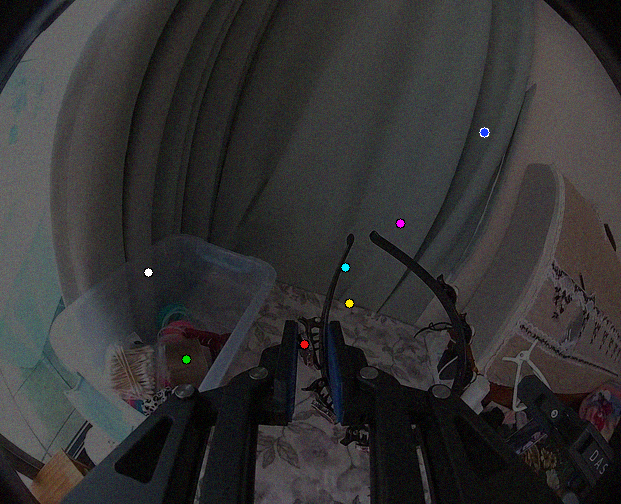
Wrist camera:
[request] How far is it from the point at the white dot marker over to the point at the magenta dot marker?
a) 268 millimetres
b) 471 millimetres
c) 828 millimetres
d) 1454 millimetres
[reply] b
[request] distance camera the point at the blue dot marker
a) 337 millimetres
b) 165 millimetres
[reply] a
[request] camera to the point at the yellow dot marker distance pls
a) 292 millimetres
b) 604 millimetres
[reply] b
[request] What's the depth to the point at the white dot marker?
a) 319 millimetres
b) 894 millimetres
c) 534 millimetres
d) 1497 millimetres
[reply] a
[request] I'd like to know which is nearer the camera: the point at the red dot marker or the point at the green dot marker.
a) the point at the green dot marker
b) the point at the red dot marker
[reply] b
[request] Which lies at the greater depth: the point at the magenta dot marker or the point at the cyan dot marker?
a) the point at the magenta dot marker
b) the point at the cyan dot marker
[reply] b
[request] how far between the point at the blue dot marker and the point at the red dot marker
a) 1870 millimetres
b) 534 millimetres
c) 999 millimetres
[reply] b
